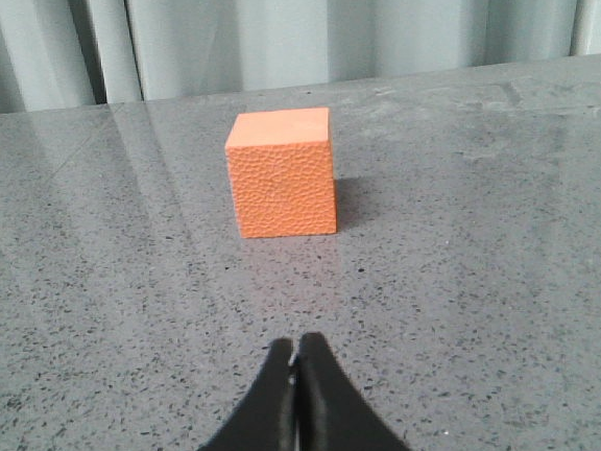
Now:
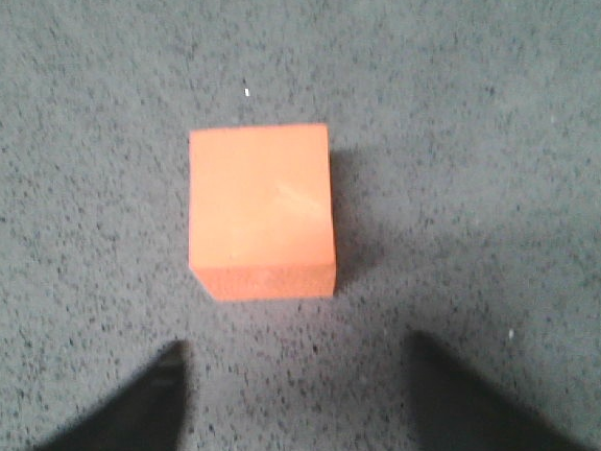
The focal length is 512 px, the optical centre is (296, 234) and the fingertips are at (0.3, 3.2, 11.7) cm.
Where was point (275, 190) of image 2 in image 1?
[291, 125]
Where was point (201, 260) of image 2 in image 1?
[234, 144]
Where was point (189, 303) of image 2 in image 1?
[219, 240]
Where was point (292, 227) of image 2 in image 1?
[300, 132]
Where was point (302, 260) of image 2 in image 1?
[305, 140]
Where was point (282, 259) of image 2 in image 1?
[290, 140]
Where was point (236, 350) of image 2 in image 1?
[252, 259]
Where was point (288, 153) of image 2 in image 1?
[302, 114]
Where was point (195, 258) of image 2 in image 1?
[230, 144]
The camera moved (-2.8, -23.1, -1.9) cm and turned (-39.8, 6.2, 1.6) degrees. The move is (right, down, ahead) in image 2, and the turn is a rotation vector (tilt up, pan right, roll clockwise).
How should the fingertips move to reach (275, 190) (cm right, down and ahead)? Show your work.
In image 1: (291, 125)
Lens distortion: small
Corrected for the turn = (291, 125) rotated by (39.8, -6.2, -1.6) degrees = (201, -421)
Parallax in y = -421 - 190 = -611 px
Pixels from centre = -421 - 234 = -655 px
Depth = (focal length × move down - pixels from centre × move ahead) / parallax = (512 × (-23.1) - (-655) × (-1.9)) / (-611) = (-11827.2 - 1244.5) / (-611) = -13071.7 / (-611) = 21.4 cm
Right of the camera = (x - centre x) × depth / focal length = (275 - 296) × 21.4 / 512 = -0.9 cm
Down from the camera = (y - centre y) × depth / focal length = (190 - 234) × 21.4 / 512 = -1.8 cm
Offset = (right, down, depth) - fingertips = (-0.9, -1.8, 21.4) - (0.3, 3.2, 11.7) = (-1.2, -5.0, 9.7) cm
Is that point where the fingertips would close? no
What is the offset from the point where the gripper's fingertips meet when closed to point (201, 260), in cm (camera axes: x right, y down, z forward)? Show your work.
In image 1: (234, 144)
Lens distortion: small
Corrected for the turn = (234, 144) rotated by (39.8, -6.2, -1.6) degrees = (114, -378)
Parallax in y = -378 - 260 = -638 px
Pixels from centre = -378 - 234 = -612 px
Depth = (focal length × move down - pixels from centre × move ahead) / parallax = (512 × (-23.1) - (-612) × (-1.9)) / (-638) = (-11827.2 - 1162.8) / (-638) = -12990 / (-638) = 20.4 cm
Right of the camera = (x - centre x) × depth / focal length = (201 - 296) × 20.4 / 512 = -3.8 cm
Down from the camera = (y - centre y) × depth / focal length = (260 - 234) × 20.4 / 512 = 1.0 cm
Offset = (right, down, depth) - fingertips = (-3.8, 1.0, 20.4) - (0.3, 3.2, 11.7) = (-4.1, -2.2, 8.7) cm
Is that point where the fingertips would close? no
